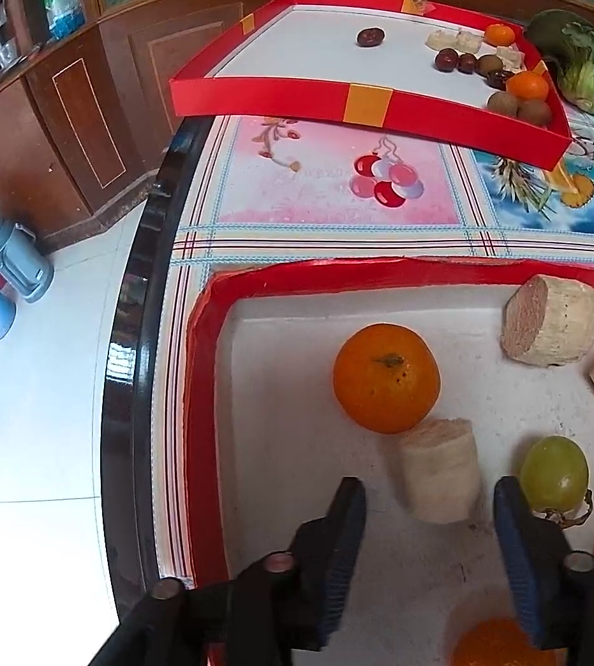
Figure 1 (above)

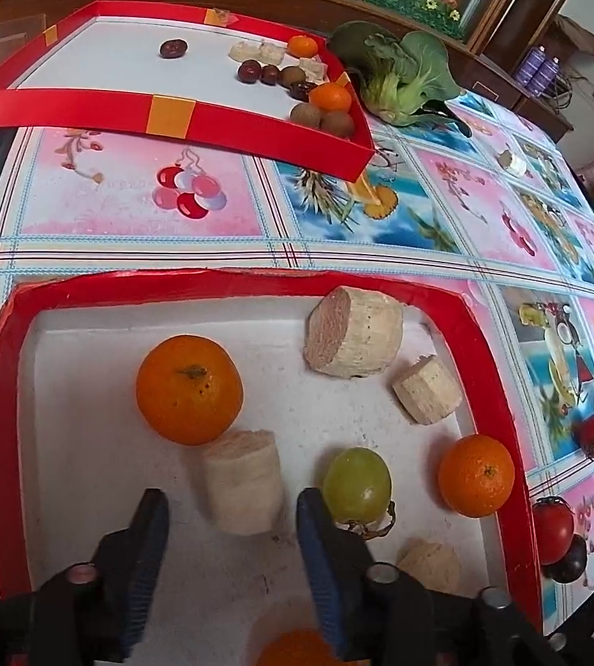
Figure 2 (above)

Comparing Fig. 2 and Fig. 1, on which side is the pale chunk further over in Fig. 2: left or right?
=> left
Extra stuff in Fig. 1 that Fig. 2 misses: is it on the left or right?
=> left
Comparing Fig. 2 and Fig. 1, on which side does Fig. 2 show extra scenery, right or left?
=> right
